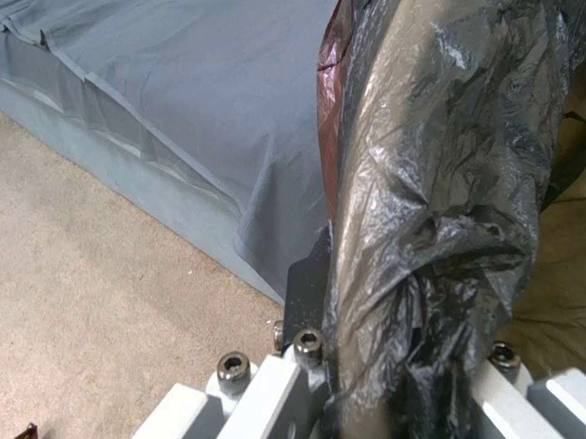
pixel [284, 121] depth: 446 millimetres.
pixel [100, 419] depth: 608 millimetres.
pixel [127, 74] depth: 572 millimetres.
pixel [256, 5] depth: 634 millimetres.
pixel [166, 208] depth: 754 millimetres.
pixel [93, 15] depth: 740 millimetres.
